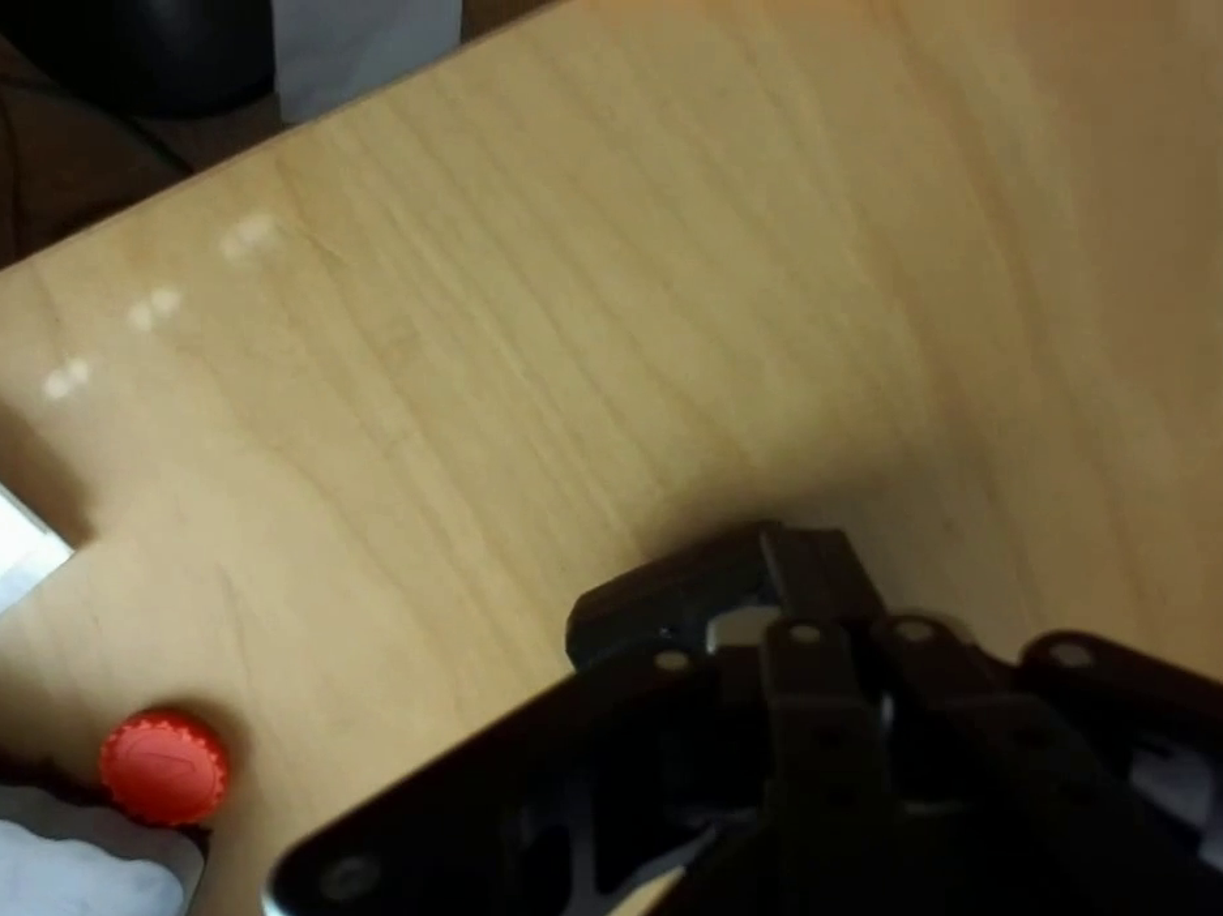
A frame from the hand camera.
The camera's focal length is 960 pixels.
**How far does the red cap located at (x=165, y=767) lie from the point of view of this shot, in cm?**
Approx. 24.2 centimeters.

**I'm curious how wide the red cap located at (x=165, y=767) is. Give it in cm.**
Approx. 3.4 centimeters.

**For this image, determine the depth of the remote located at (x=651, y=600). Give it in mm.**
Approx. 200 millimeters.

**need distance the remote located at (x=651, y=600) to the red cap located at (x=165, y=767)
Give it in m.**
Approx. 0.138 meters.

